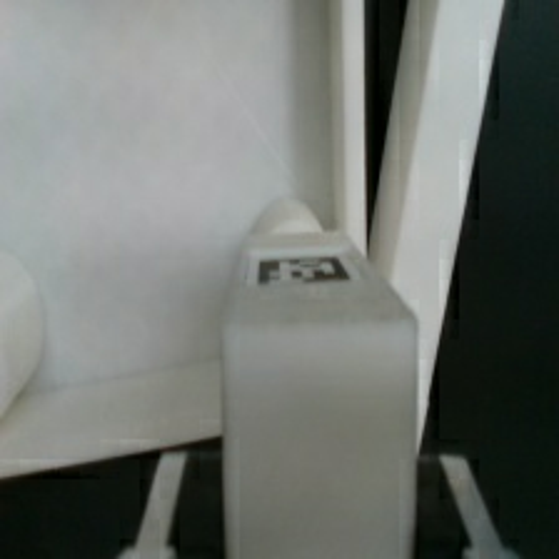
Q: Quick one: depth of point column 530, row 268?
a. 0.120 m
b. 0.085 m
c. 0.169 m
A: c
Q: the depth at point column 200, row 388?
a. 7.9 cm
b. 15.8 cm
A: b
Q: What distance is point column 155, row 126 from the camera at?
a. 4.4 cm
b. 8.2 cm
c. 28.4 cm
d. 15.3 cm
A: d
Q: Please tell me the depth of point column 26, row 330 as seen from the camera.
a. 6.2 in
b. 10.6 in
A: a
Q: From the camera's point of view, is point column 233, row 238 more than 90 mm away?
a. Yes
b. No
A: a
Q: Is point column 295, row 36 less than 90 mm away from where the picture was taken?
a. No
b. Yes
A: a
